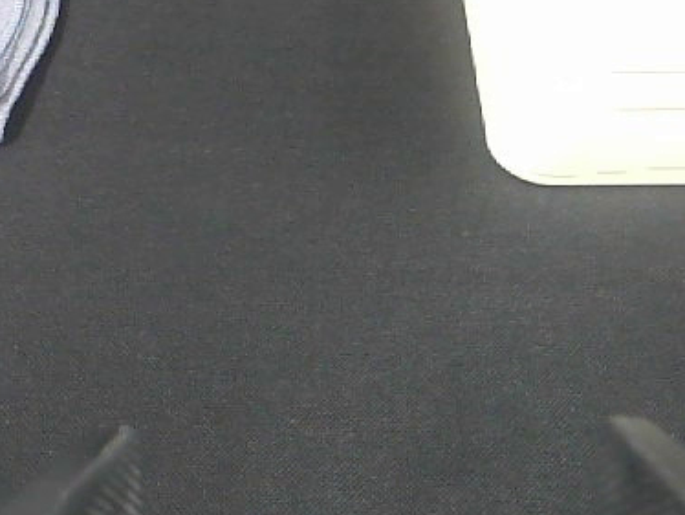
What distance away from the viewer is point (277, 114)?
0.51m

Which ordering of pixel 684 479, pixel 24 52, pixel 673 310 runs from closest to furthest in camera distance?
1. pixel 684 479
2. pixel 673 310
3. pixel 24 52

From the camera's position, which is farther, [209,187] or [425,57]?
[425,57]

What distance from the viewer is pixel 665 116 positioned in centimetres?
43.1

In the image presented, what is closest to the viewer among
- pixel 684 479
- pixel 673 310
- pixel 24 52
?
pixel 684 479

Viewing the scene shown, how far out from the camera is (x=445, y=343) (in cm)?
41.7

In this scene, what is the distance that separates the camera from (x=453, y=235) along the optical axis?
456mm

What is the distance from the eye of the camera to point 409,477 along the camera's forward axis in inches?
14.83

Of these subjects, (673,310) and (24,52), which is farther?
(24,52)

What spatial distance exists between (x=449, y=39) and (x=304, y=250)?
0.18 metres

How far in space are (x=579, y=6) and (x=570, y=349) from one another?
0.15 m

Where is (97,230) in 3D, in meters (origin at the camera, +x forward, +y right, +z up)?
(0.458, -0.121, 0.014)

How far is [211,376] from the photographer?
0.41m

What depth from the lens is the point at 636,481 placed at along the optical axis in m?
0.10

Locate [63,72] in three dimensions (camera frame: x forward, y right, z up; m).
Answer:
(0.530, -0.160, 0.106)

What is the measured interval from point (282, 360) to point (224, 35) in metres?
0.23

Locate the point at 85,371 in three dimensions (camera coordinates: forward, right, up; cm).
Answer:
(40.9, -11.3, -5.0)

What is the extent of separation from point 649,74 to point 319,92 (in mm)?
187

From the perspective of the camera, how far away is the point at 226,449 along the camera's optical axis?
38.4 centimetres

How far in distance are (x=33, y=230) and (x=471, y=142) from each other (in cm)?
23.1

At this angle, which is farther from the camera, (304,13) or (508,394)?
(304,13)

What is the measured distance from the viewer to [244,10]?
1.856ft

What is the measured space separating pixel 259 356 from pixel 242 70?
19.4 cm
